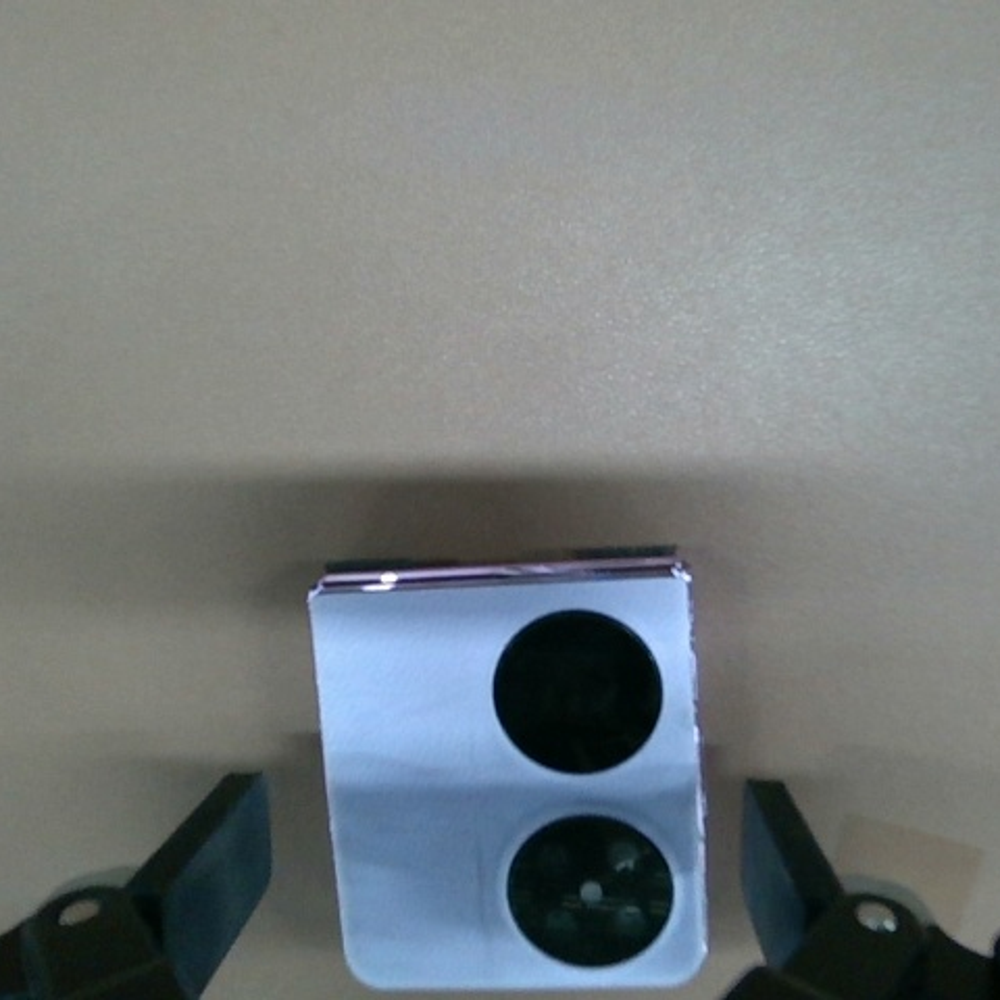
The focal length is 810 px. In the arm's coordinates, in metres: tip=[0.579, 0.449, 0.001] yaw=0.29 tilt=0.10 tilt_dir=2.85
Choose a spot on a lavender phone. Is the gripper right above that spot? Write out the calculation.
Lavender phone: pixel (507, 776)
Going straight down, the gripper lands at: (512, 796)
Gap right in the image: about 0.002 m
Gap up in the image: about 0.009 m
Image right, in the arm's axes = (cos(yaw), sin(yaw)) = (cos(0.29), sin(0.29)) = (0.958, 0.286)
Image up, in the arm's axes = (-sin(yaw), cos(yaw)) = (-0.286, 0.958)
Move = gap right * image right + gap up * image up = 0.002 * (0.958, 0.286) + 0.009 * (-0.286, 0.958) = (-0.001, 0.009) m
Target = tip + move = (0.579, 0.449) + (-0.001, 0.009) = (0.578, 0.458) m
Length of the move = sqrt((-0.001)^2 + 0.009^2) = 0.009 m
Lined up (within 0.02 m)? 0.009 < 0.02, so yes
